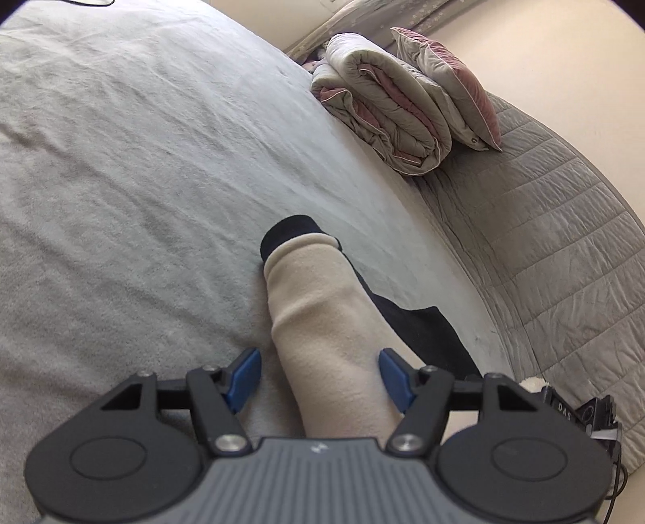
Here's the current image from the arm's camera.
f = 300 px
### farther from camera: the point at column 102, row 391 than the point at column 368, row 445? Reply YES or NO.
YES

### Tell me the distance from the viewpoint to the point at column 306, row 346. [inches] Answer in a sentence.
The point at column 306, row 346 has a depth from the camera of 5.5 in.

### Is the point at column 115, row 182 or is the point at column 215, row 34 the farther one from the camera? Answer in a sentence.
For the point at column 115, row 182 versus the point at column 215, row 34, the deeper object is the point at column 215, row 34.

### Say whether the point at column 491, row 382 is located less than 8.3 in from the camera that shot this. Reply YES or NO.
YES

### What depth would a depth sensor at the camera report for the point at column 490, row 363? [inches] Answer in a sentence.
The camera depth at the point at column 490, row 363 is 20.5 in.

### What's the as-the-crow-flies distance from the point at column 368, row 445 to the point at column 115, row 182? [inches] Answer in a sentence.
Measured in 3D, the distance from the point at column 368, row 445 to the point at column 115, row 182 is 6.9 in.

